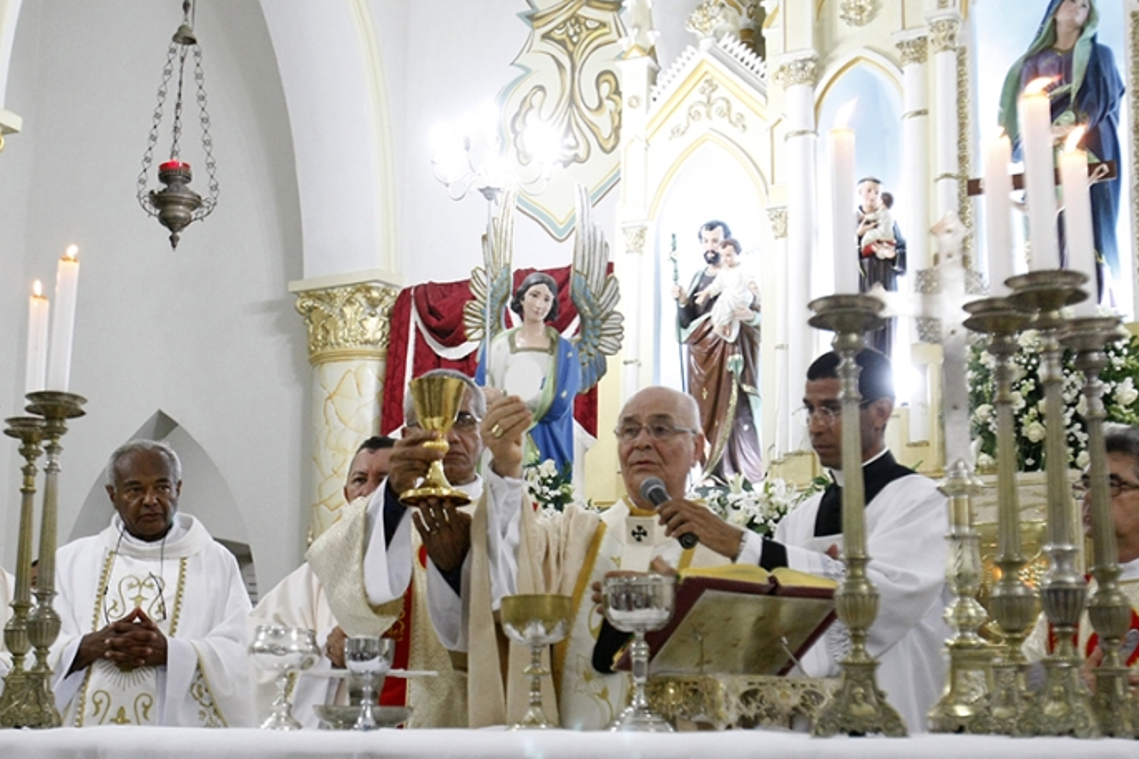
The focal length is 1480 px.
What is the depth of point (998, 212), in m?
2.56
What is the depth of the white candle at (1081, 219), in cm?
262.5
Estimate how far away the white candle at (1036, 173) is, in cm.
247.7
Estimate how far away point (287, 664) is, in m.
3.06
